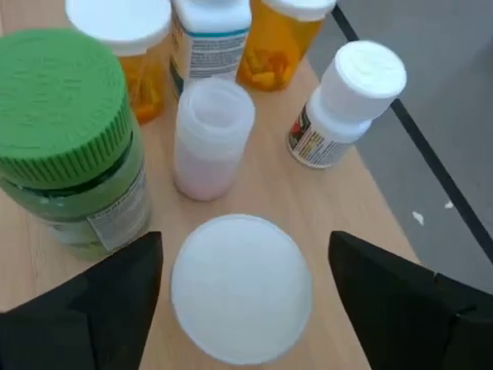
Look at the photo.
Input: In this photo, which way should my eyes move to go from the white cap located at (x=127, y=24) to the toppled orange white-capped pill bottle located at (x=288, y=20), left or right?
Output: right
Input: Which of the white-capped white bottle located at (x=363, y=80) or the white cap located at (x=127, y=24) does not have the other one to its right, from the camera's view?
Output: the white-capped white bottle
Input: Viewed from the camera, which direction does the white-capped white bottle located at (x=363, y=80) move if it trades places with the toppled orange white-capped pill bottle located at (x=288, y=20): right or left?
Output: left
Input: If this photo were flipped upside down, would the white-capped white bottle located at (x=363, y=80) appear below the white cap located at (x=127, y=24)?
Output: no
